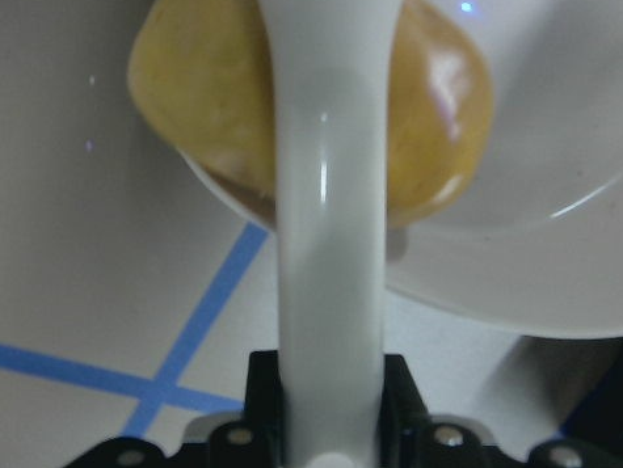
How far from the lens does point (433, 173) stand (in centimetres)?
15.1

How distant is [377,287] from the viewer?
13.3 centimetres

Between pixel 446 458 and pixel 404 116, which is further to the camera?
pixel 404 116

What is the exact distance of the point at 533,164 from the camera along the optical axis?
239mm

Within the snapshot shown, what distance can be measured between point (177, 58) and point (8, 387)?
0.472 feet

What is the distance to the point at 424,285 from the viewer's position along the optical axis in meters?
0.184

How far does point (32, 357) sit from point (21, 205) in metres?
0.058

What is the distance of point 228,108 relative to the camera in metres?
0.137

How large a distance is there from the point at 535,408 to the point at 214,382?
0.608 feet

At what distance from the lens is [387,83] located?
0.425 ft

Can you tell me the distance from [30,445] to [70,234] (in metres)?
0.091

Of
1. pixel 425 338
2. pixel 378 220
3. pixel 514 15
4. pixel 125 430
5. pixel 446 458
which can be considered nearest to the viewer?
pixel 446 458

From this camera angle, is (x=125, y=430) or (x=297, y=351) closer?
(x=297, y=351)

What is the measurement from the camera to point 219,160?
0.474ft

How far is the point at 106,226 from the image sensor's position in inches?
7.88

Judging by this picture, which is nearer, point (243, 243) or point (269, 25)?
point (269, 25)

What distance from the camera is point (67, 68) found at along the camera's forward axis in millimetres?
174

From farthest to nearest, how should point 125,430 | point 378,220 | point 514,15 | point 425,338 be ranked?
point 425,338 → point 125,430 → point 514,15 → point 378,220

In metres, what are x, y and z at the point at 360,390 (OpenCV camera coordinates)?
(0.011, 0.034, 0.134)

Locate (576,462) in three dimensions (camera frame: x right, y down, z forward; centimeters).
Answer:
(4.4, 3.8, 10.4)

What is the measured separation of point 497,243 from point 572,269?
0.029m

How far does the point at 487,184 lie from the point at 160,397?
152 millimetres

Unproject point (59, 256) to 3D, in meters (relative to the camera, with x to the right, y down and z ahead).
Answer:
(-0.083, 0.007, 0.199)
